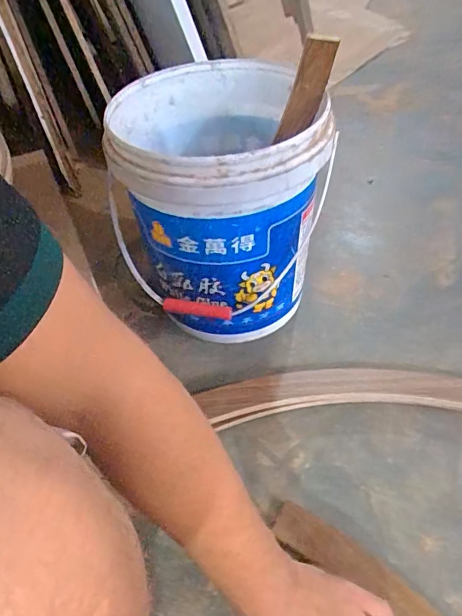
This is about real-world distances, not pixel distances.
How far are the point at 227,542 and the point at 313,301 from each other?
51.8cm

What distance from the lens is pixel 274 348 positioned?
74.1 centimetres

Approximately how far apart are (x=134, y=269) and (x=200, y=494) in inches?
17.55

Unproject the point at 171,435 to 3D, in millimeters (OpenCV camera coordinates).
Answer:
(-40, 85, 307)

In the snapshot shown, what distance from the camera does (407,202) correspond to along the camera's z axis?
981mm

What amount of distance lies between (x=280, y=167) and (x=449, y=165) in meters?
0.731

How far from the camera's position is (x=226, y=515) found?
1.144ft

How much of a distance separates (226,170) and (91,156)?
2.349ft

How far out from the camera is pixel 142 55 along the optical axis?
1.060m

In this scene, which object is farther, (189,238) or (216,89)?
(216,89)

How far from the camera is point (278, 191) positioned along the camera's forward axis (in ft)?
1.766

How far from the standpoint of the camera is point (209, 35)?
93.3cm

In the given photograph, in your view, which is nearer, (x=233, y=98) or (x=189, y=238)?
(x=189, y=238)

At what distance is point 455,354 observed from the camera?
0.719 metres

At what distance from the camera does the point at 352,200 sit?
991 mm

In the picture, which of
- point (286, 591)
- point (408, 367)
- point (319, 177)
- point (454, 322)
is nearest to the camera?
point (286, 591)

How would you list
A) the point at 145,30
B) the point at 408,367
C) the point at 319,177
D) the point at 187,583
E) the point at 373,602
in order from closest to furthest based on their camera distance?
the point at 373,602 → the point at 187,583 → the point at 319,177 → the point at 408,367 → the point at 145,30

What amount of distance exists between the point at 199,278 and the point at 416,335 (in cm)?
37.3

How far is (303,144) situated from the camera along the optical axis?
1.728ft

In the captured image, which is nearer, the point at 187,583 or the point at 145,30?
the point at 187,583

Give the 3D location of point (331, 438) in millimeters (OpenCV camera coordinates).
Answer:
(136, 177, 629)

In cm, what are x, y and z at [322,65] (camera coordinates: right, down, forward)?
(11.0, -29.2, 55.4)

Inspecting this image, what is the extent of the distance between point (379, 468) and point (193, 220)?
1.302 ft
